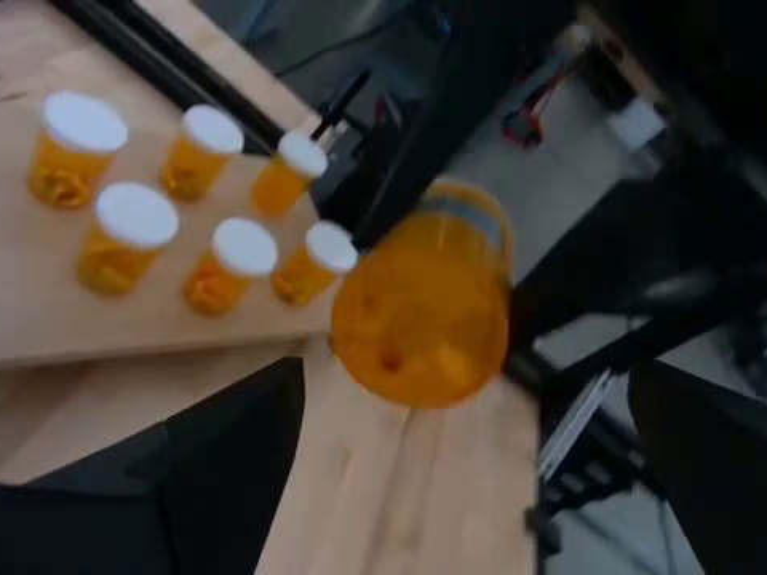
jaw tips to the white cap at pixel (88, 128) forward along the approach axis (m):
0.235
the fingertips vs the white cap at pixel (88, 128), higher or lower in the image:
lower
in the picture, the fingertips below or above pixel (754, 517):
above
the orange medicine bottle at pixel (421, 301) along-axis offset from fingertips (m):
0.008
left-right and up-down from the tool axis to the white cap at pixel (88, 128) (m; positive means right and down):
-0.220, -0.043
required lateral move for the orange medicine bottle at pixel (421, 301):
left
